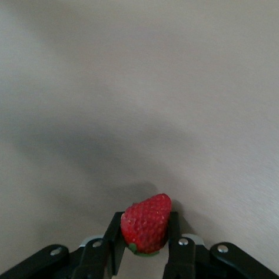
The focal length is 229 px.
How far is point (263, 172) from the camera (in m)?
0.149
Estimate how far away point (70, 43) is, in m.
0.185
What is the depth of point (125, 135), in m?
0.168
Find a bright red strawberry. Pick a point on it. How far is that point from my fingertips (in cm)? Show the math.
Where the fingertips would meet: at (146, 225), depth ≈ 16.4 cm
Bright red strawberry: at (146, 224), depth ≈ 13.2 cm
Ahead = object depth − fingertip depth = 13.2 − 16.4 = -3.2 cm
Right of the fingertips ≈ 0.2 cm
Down from the fingertips ≈ -1.2 cm
Distance = √(ahead² + right² + down²) = √((-3.2)² + 0.2² + (-1.2)²) = 3.4 cm
